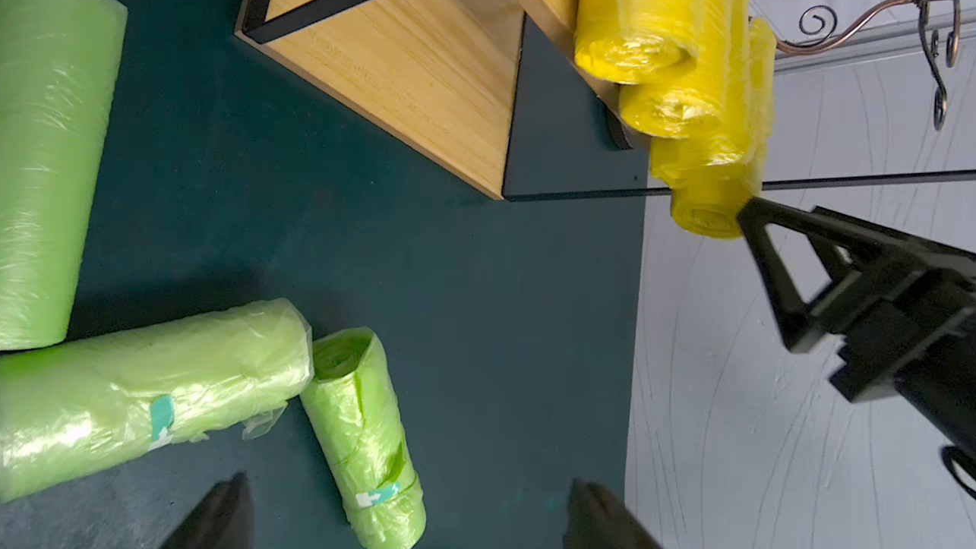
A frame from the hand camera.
Straight-line from the fingertips, is the outermost yellow roll @ (635,35) further than 36 cm away? Answer yes or no.
No
In the picture, would the light green roll @ (73,408) be moved right or left to get to the outermost yellow roll @ (635,35)?
right
Is advancing the gripper 20 cm enough to take its fingertips past the light green roll @ (73,408)? Answer yes or no.
Yes
To bring the outermost yellow roll @ (635,35) over to the light green roll @ (73,408), does the robot need to move it down or up in the image?
down
